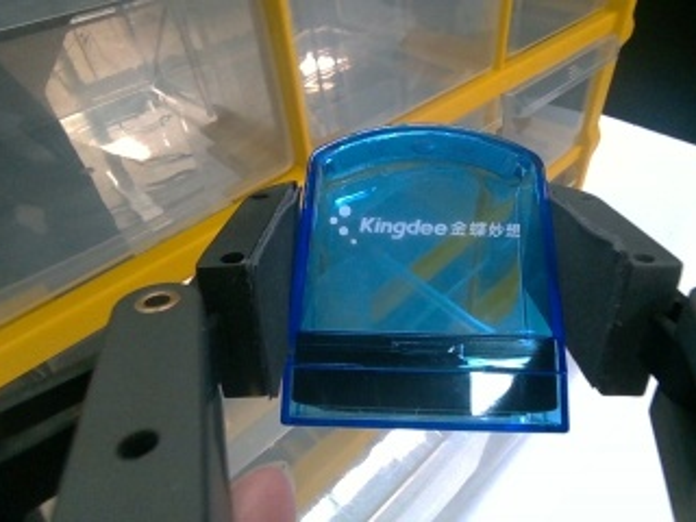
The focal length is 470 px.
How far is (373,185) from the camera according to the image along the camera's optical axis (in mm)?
106

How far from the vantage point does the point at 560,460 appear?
11.67 inches

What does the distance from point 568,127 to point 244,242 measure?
307mm

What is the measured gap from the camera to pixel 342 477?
0.303m

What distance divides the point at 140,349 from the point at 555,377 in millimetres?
73

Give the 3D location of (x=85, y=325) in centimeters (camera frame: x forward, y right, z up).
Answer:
(14.5, -7.7, -1.9)

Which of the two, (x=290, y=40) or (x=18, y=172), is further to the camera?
(x=290, y=40)

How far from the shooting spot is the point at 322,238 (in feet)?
0.335

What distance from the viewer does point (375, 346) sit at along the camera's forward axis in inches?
3.66

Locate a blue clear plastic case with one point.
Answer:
(425, 279)

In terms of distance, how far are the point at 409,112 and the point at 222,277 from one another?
0.492 feet

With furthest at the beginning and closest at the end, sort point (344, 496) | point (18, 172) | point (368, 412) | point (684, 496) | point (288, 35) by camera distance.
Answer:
point (344, 496) > point (288, 35) > point (18, 172) > point (368, 412) > point (684, 496)

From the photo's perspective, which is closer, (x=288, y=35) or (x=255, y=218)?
(x=255, y=218)

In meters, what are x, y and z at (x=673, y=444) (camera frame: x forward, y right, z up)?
(0.071, 0.052, -0.030)

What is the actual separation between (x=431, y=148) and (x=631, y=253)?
1.93 inches

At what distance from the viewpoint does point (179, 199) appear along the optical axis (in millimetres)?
157

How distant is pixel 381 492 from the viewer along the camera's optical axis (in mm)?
294

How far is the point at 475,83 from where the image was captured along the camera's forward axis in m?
0.224
